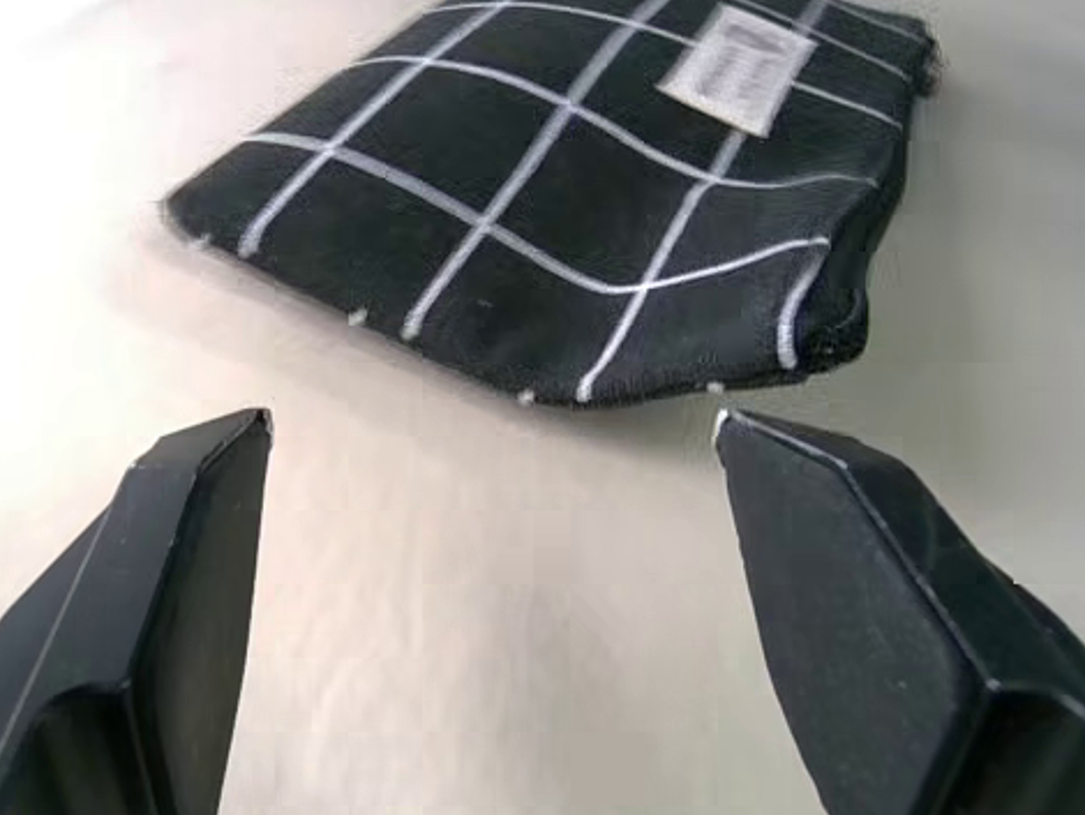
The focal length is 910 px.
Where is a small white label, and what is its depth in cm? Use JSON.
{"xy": [737, 75], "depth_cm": 23.0}
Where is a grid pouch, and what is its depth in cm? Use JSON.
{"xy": [610, 181], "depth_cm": 19.5}
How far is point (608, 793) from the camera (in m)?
0.123
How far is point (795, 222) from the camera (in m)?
0.181
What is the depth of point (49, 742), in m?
0.058
